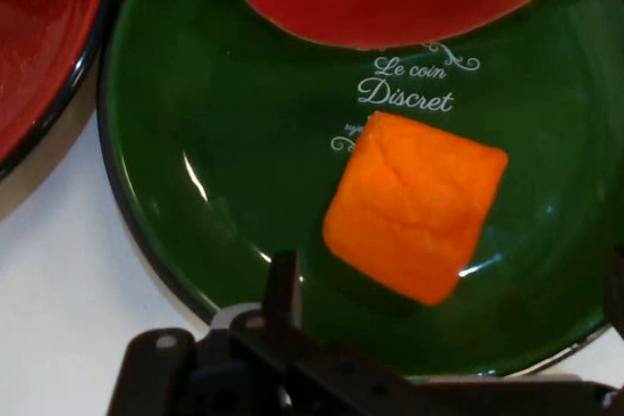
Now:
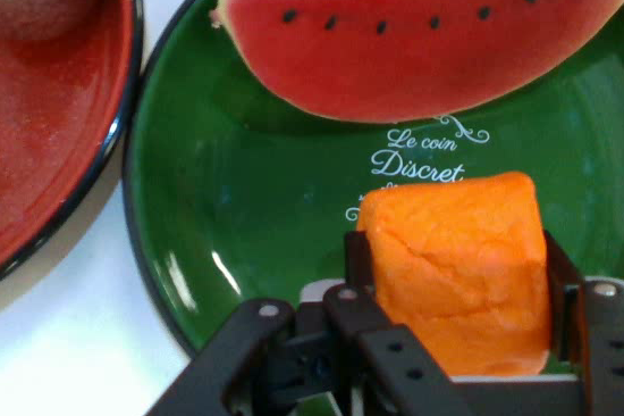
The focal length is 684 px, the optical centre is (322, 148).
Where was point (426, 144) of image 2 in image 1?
[414, 72]
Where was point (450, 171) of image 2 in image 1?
[439, 99]
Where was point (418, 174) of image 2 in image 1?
[406, 102]
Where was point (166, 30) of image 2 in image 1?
out of view
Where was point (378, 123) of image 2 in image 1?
[365, 49]
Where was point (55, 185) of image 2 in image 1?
[28, 111]
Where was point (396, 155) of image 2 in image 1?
[383, 83]
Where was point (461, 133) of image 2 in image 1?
[450, 61]
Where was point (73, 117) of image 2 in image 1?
[47, 43]
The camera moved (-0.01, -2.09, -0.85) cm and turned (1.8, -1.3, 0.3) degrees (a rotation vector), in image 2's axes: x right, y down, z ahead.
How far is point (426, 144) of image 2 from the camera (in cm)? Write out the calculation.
In image 1: (414, 72)
Lens distortion: small
Corrected for the turn = (414, 72) rotated by (-1.8, 1.3, -0.3) degrees = (429, 93)
Shift in y = 93 - 144 = -51 px
Pixels from centre = 93 - 148 = -55 px
Depth = (focal length * move down - pixels from centre * move ahead) / shift = (684 * (-2.09) - (-55) * (-0.85)) / (-51) = (-1429.56 - 46.75) / (-51) = -1476.31 / (-51) = 28.9 cm
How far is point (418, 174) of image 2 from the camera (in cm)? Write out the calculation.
In image 1: (406, 102)
Lens distortion: small
Corrected for the turn = (406, 102) rotated by (-1.8, 1.3, -0.3) degrees = (421, 123)
Shift in y = 123 - 174 = -51 px
Pixels from centre = 123 - 148 = -25 px
Depth = (focal length * move down - pixels from centre * move ahead) / shift = (684 * (-2.09) - (-25) * (-0.85)) / (-51) = (-1429.56 - 21.25) / (-51) = -1450.81 / (-51) = 28.4 cm
